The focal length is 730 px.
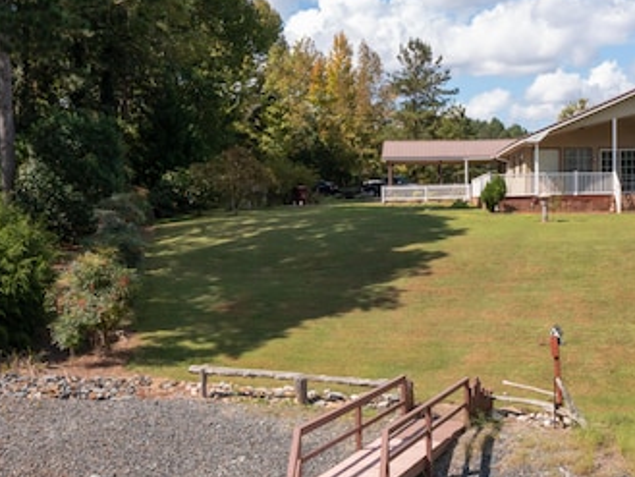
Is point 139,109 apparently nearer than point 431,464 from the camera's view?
No

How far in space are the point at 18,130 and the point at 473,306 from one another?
21.3 metres

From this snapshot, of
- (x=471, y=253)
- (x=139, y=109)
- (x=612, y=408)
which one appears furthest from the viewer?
(x=139, y=109)

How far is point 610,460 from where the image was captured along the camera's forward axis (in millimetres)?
9931

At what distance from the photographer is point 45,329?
18.2 m

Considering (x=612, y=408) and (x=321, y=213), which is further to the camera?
(x=321, y=213)

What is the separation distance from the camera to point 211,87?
46.0 metres

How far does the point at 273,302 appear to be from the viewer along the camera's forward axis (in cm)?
2056

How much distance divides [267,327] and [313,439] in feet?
22.0

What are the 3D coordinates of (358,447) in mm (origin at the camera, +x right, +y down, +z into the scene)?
(600, 3083, 10651)

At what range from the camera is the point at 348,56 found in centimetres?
7762

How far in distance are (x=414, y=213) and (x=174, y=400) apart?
73.0 ft

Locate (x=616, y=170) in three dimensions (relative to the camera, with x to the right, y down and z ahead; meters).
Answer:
(13.48, -3.11, 31.63)

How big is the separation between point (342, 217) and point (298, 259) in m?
9.00

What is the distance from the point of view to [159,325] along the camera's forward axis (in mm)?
19088

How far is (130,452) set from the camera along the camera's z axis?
37.9 ft

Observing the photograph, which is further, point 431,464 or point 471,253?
point 471,253

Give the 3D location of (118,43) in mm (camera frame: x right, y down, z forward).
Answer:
(-8155, -8134, 33353)

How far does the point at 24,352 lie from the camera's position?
17220mm

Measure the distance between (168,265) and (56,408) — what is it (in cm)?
1201

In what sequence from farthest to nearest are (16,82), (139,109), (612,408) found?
(139,109)
(16,82)
(612,408)

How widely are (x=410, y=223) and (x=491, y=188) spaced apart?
4876 mm

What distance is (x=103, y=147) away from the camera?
27.6 m
